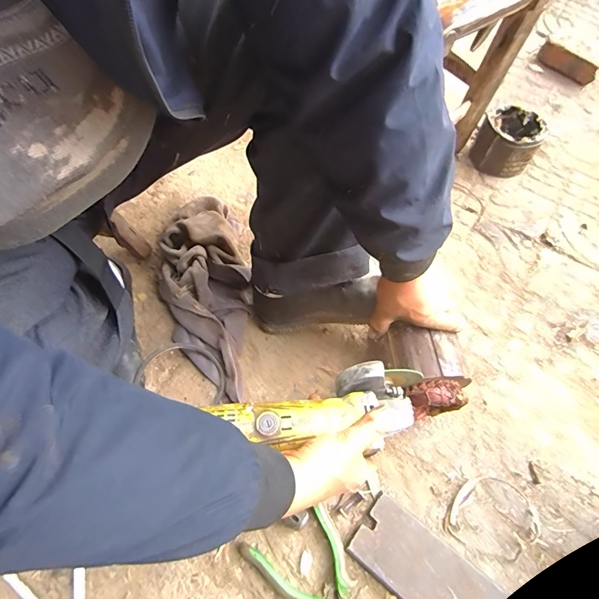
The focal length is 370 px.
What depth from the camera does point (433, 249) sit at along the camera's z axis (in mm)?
385

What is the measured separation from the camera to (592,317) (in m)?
0.65

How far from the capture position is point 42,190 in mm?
228

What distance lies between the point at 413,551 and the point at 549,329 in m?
0.43

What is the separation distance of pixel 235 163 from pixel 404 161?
0.58 meters

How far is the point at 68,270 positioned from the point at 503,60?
0.79 meters

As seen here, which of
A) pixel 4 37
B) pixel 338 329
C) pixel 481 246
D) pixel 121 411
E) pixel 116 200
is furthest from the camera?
pixel 481 246

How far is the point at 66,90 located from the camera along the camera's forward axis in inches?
8.37

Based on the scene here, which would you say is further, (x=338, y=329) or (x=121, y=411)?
(x=338, y=329)

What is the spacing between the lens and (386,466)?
54.2 cm

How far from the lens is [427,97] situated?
0.872ft

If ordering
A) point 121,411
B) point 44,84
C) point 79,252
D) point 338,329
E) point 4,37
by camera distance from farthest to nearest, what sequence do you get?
1. point 338,329
2. point 79,252
3. point 121,411
4. point 44,84
5. point 4,37

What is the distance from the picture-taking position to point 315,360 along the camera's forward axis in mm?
611

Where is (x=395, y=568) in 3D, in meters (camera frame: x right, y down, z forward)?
(0.121, 0.340, 0.472)

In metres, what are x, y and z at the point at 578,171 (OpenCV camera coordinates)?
(0.623, -0.284, 0.834)

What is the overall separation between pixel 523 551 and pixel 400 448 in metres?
0.20

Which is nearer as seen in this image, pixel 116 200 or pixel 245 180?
pixel 116 200

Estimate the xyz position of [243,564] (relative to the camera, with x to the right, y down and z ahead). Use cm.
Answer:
(-7.2, 34.2, 48.2)

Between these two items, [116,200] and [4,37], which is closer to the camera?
[4,37]

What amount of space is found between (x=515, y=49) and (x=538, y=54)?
476 mm

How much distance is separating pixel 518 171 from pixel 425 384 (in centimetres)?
58.9

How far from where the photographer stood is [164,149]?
1.391 feet

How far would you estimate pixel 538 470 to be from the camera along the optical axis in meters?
0.54
